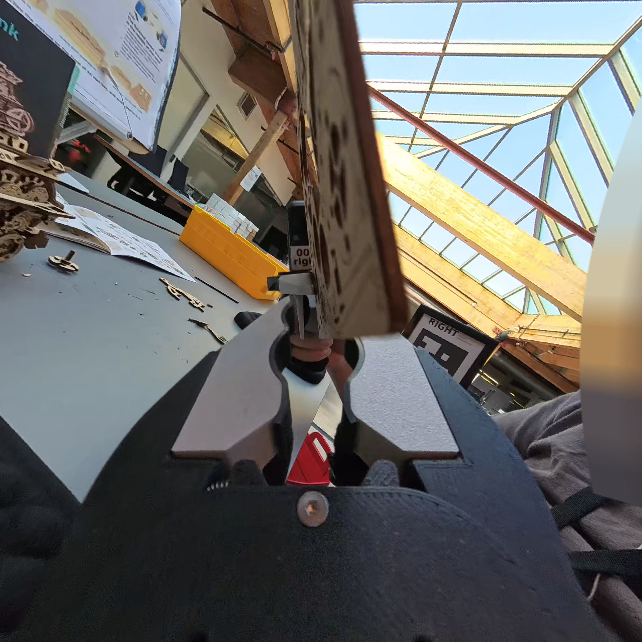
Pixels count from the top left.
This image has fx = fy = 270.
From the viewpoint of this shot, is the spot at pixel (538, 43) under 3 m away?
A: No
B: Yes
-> A
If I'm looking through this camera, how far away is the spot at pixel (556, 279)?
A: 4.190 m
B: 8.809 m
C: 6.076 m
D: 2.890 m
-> A
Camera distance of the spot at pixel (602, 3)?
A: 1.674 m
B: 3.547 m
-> B
